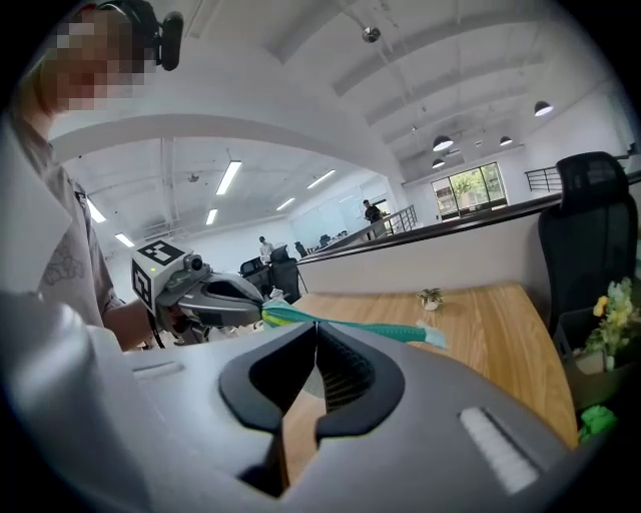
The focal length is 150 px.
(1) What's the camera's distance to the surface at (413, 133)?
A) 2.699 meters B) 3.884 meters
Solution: B
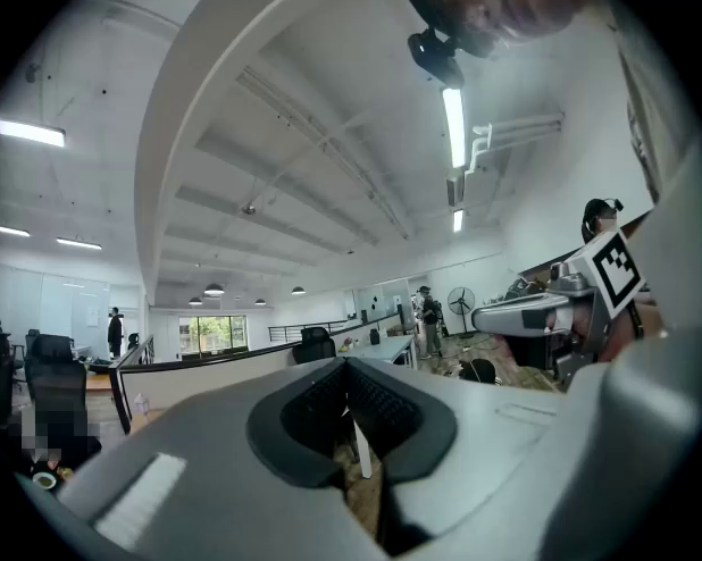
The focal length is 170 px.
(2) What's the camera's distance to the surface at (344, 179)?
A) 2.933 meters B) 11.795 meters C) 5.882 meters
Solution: A
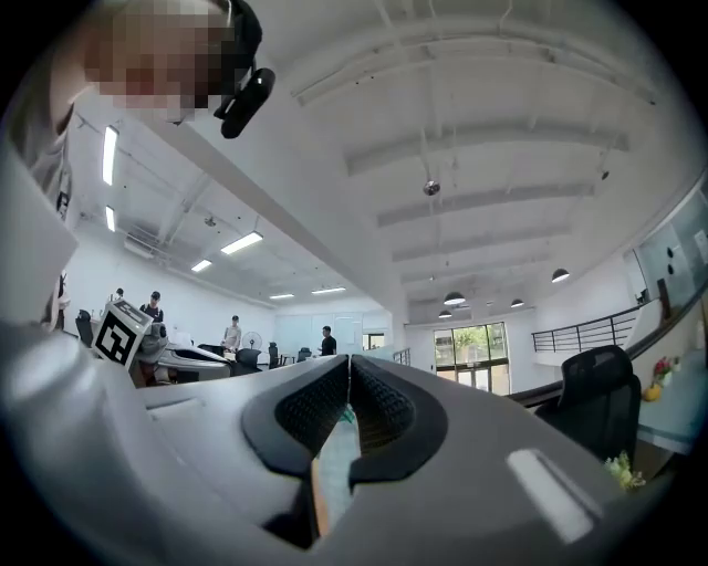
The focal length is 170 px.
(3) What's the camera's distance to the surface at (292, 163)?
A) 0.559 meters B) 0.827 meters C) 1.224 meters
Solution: C
